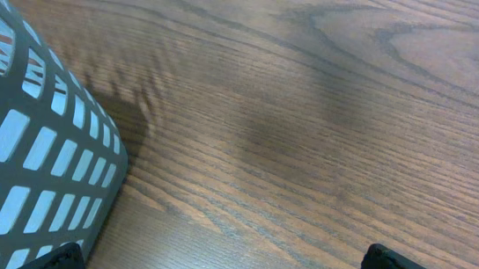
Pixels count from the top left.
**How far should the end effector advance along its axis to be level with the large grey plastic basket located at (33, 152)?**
about 2.6in

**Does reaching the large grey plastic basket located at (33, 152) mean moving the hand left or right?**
left

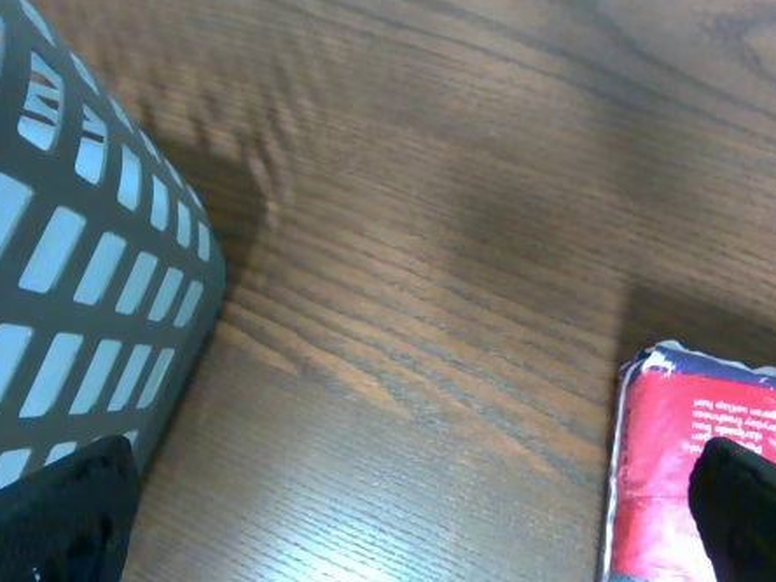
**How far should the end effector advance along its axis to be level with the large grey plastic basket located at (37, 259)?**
about 2.6in

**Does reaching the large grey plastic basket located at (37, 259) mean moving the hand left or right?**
left

